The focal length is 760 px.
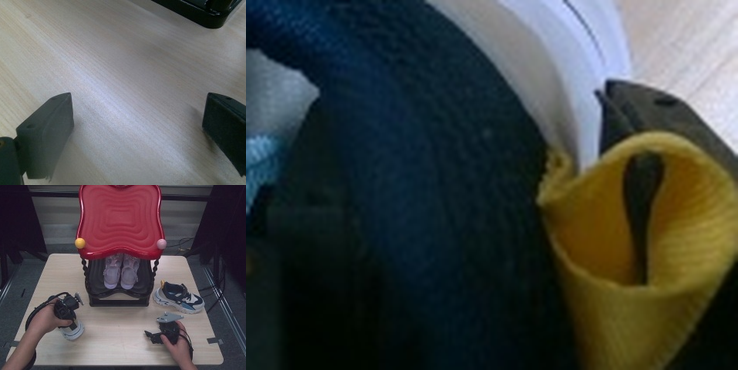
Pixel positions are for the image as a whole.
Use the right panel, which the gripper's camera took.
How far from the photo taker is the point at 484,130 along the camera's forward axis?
78 mm

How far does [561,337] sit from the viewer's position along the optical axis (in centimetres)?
7.5

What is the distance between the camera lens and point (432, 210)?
2.87 inches

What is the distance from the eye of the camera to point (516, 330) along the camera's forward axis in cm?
7.3

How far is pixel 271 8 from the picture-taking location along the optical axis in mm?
78

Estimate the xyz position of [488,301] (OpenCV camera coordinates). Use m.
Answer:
(-0.001, 0.011, 0.072)

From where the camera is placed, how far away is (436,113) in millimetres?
77

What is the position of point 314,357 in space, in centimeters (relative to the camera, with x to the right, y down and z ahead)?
(-1.8, 1.7, 7.7)

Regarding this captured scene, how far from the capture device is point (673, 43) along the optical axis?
167 millimetres

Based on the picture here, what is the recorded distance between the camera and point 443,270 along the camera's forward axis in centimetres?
7.2
